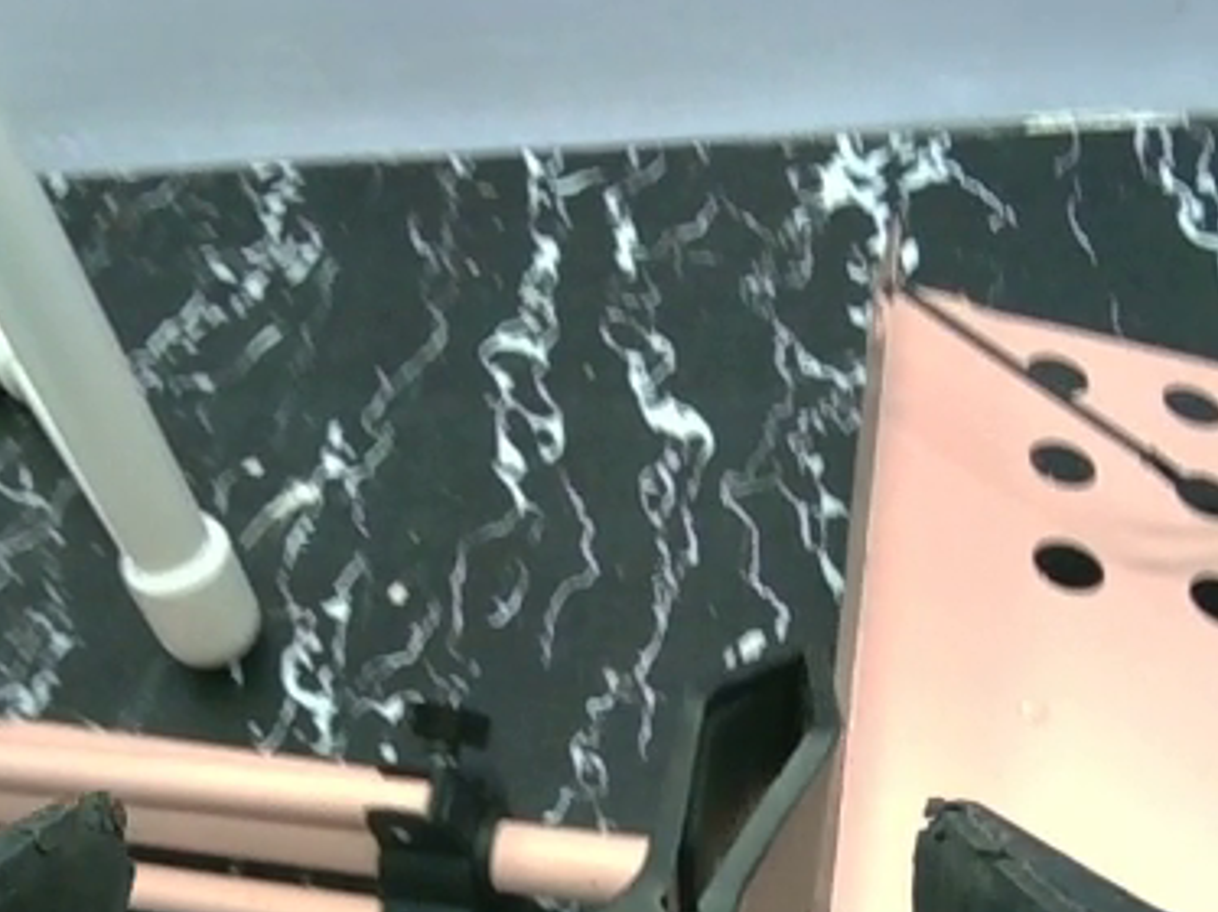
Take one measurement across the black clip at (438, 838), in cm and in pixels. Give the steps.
True span ≈ 3.1 cm
Opposite edges: (371, 831), (491, 844)
Span in the image = √((491 - 371)² + (844 - 831)²) = 121 px
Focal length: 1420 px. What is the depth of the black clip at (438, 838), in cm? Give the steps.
Distance = focal length × true span / span in the image = 1420 × 3.1 / 121 = 36.4 cm
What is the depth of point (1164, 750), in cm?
33.7
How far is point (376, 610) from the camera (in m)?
0.479
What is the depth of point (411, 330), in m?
0.567
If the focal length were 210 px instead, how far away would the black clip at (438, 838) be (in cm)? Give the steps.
Distance = focal length × true span / span in the image = 210 × 3.1 / 121 = 5.4 cm
